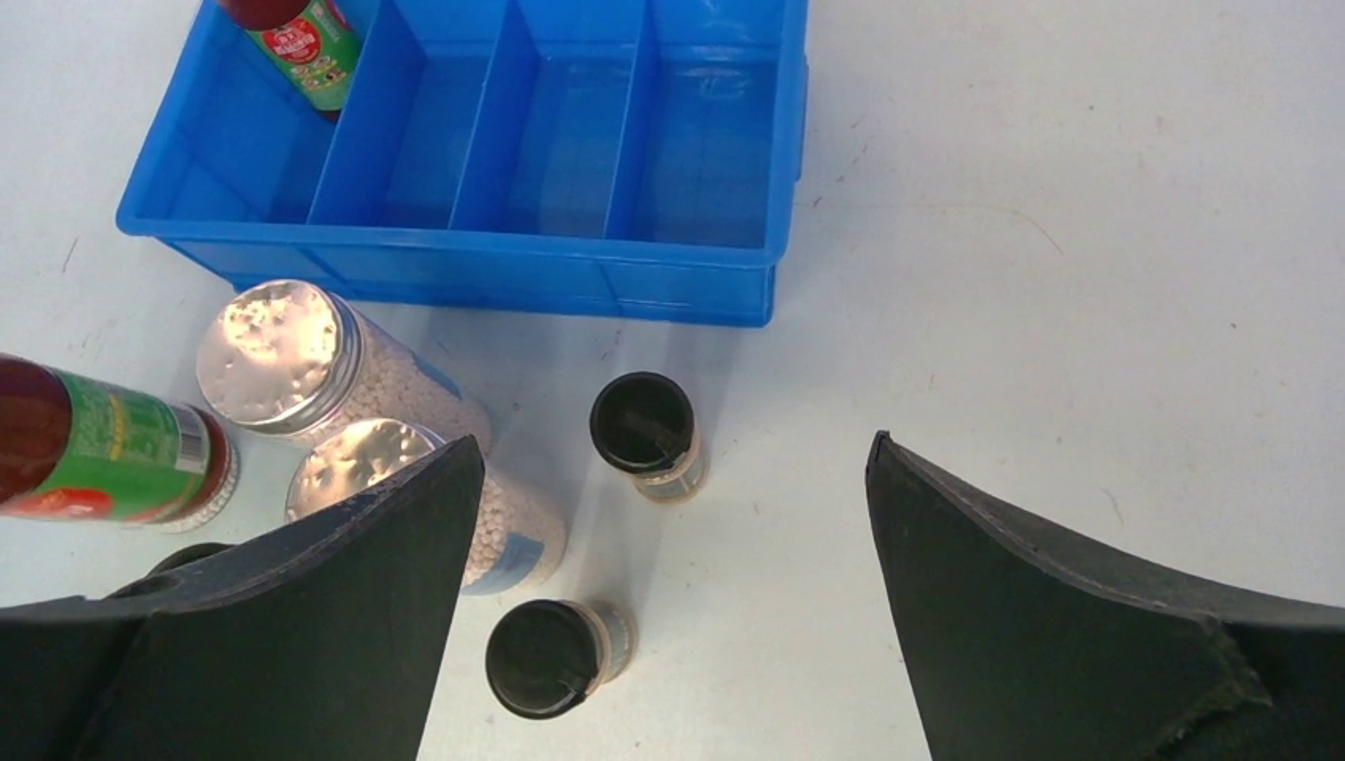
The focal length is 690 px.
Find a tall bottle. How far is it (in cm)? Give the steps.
Position in the image: (114, 455)
Endpoints: (109, 518), (120, 389)
Size in pixels = √((120 - 109)² + (518 - 389)²) = 129 px
Physical size ≈ 6.3 cm
Depth = focal length × physical size / size in pixels = 690 × 6.3 / 129 = 33.7 cm
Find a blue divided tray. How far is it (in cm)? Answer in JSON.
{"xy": [547, 170], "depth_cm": 43.0}
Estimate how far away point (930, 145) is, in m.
0.411
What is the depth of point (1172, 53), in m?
0.414
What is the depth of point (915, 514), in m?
0.119
